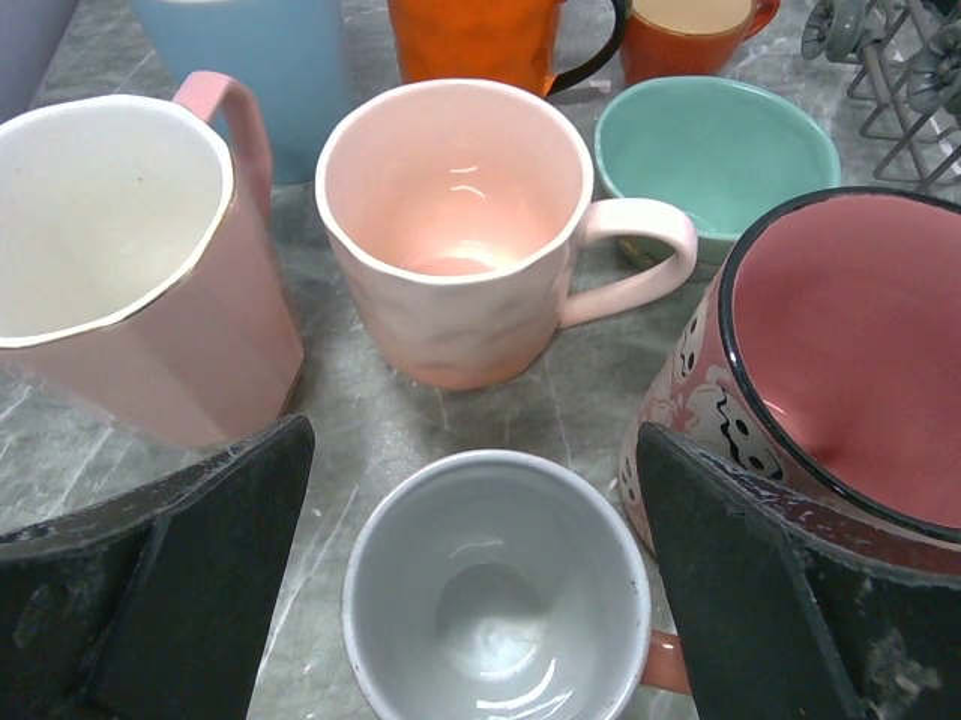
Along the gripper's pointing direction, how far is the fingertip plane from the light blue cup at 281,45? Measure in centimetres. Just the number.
16.0

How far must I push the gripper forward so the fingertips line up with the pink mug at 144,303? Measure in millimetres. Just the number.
16

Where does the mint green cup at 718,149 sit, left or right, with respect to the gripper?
right

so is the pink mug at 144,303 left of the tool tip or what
Yes.

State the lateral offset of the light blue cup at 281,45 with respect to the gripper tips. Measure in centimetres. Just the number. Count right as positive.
-8.1

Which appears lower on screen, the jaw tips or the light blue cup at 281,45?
The jaw tips.

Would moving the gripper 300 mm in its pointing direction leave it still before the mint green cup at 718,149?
No.

